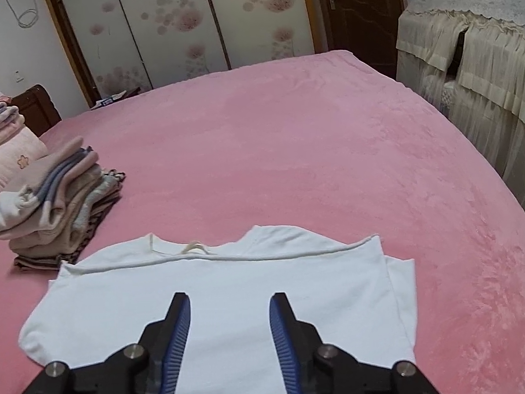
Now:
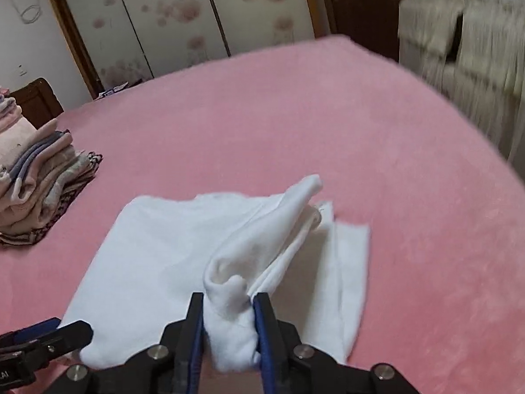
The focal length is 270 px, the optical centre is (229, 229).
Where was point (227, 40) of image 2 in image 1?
[227, 50]
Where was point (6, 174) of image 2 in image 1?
[33, 196]
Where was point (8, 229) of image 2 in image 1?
[27, 252]
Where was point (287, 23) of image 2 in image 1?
[286, 34]
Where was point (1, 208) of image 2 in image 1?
[26, 232]
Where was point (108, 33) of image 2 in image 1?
[106, 40]
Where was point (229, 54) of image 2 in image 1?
[229, 65]
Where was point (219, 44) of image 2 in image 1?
[219, 54]
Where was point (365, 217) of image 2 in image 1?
[408, 248]
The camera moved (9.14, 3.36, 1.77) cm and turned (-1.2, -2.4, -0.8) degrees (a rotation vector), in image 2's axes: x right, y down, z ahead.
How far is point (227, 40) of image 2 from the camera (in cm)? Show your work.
Match in image 1: (227, 50)
Lens distortion: too large to triangulate
Estimated depth ≈ 174.1 cm
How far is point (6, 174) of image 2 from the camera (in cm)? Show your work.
Match in image 1: (33, 196)
Lens distortion: too large to triangulate
Estimated depth ≈ 35.9 cm
